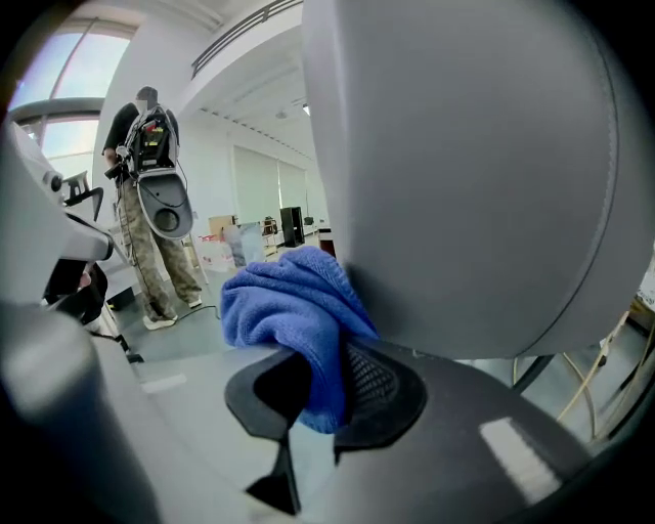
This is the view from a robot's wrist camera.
Find the difference in distance from the camera, the surface at [282, 188] versus the surface at [215, 164]. Give it in m.
2.14 m
Estimate the camera's range to the surface at [258, 248]. Give it in m.
2.75 m
Of the surface at [265, 131] and the surface at [212, 272], which lies nearer to the camera?
the surface at [212, 272]
Estimate the real-world distance between the surface at [258, 248] and the surface at [282, 188]. Give it in m.
2.49 m
